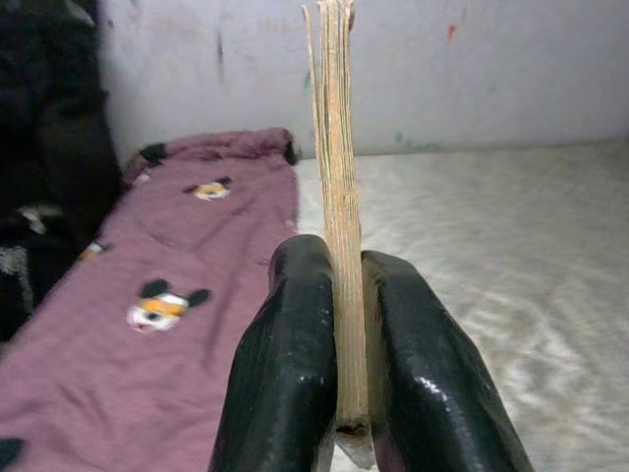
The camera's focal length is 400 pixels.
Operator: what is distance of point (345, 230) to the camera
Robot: 9.8 centimetres
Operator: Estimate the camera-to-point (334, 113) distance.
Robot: 11.0 centimetres
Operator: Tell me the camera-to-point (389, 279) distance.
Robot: 7.6 centimetres
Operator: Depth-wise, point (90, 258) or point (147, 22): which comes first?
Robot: Point (90, 258)
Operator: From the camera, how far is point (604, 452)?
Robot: 47.7 centimetres
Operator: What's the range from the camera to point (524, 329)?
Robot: 65.8 centimetres
